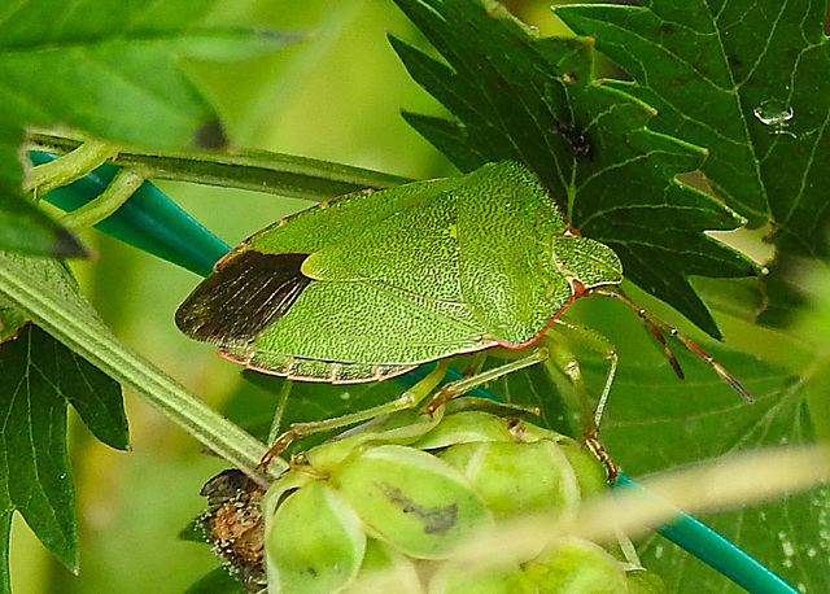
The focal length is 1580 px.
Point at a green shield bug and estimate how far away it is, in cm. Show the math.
Pixel: (410, 285)
Edge pixels: (184, 301), (620, 270)
Size in the image = √((620 - 184)² + (301 - 270)²) = 437 px
Actual size ≈ 1.2 cm
Distance = focal length · actual size / size in the image = 1580 · 1.2 / 437 = 4.3 cm
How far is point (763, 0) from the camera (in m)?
0.050
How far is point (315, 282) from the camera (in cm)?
4.5
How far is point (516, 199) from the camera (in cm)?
4.7
